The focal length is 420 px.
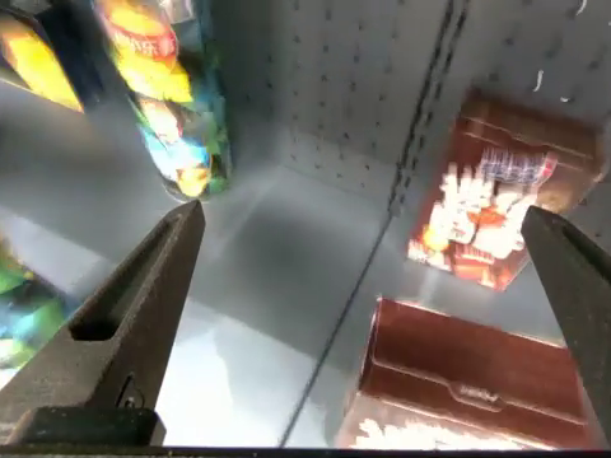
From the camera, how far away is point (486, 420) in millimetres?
153

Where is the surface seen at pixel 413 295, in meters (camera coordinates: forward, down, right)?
(0.344, 0.056, 0.090)

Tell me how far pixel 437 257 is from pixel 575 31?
189mm

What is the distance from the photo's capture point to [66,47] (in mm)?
417

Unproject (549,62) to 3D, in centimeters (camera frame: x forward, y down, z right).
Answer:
(23.7, -9.9, 14.5)

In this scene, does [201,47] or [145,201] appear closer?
[201,47]

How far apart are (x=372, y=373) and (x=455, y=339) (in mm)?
39

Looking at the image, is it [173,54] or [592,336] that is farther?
[173,54]

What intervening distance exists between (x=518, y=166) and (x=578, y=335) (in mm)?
181

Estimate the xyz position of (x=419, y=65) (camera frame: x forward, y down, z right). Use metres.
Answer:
(0.278, -0.112, 0.077)

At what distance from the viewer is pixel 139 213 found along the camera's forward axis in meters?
0.392

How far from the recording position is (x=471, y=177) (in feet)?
0.880

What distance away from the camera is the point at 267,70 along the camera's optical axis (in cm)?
34.5

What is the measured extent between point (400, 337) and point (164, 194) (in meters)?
0.301

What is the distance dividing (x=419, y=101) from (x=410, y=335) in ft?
0.629

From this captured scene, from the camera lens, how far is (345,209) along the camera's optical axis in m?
0.395

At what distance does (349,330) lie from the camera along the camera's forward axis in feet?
1.076

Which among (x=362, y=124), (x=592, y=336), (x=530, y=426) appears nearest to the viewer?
(x=592, y=336)

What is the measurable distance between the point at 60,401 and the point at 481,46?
0.271 m

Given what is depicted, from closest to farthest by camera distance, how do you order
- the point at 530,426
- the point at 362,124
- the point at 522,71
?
the point at 530,426, the point at 522,71, the point at 362,124

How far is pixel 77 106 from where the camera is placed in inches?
18.38

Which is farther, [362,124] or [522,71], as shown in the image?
[362,124]

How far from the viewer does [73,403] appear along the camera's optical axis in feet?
0.222
